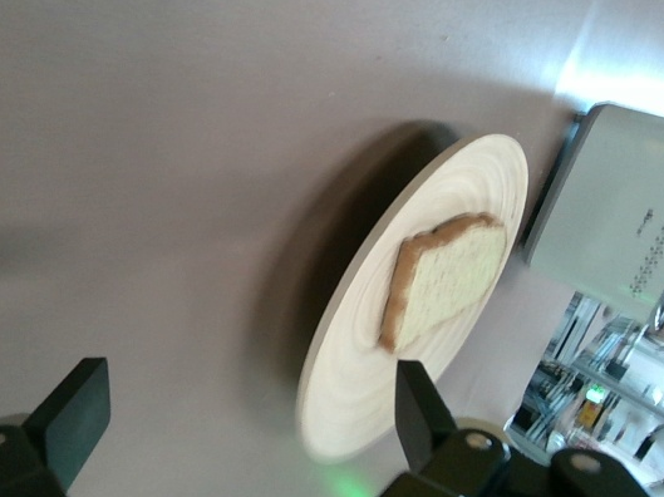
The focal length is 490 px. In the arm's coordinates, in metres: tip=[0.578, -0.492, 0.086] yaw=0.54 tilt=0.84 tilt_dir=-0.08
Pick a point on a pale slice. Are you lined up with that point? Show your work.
Pale slice: at (447, 266)
Spot straight below the gripper: (119, 262)
Offset right in the picture ≈ 0.243 m
Offset up in the picture ≈ -0.112 m
Picture right, in the arm's axes = (cos(yaw), sin(yaw)) = (cos(0.54), sin(0.54)) = (0.858, 0.514)
Picture up, in the arm's axes = (-sin(yaw), cos(yaw)) = (-0.514, 0.858)
Move = offset right × picture right + offset up × picture up = 0.243 × (0.858, 0.514) + (-0.112) × (-0.514, 0.858) = (0.266, 0.029) m
New position = tip + move = (0.578, -0.492) + (0.266, 0.029) = (0.844, -0.463) m
Length of the move = √(0.266² + 0.029²) = 0.268 m
Lined up (within 0.02 m)? 0.268 ≥ 0.02, so no
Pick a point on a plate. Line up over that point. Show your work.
Plate: at (347, 389)
Spot straight below the gripper: (119, 262)
Offset right in the picture ≈ 0.141 m
Offset up in the picture ≈ -0.186 m
Picture right, in the arm's axes = (cos(yaw), sin(yaw)) = (cos(0.54), sin(0.54)) = (0.858, 0.514)
Picture up, in the arm's axes = (-sin(yaw), cos(yaw)) = (-0.514, 0.858)
Move = offset right × picture right + offset up × picture up = 0.141 × (0.858, 0.514) + (-0.186) × (-0.514, 0.858) = (0.217, -0.087) m
New position = tip + move = (0.578, -0.492) + (0.217, -0.087) = (0.795, -0.579) m
Length of the move = √(0.217² + (-0.087)²) = 0.234 m
Lined up before the move (within 0.02 m)? 0.234 ≥ 0.02, so no
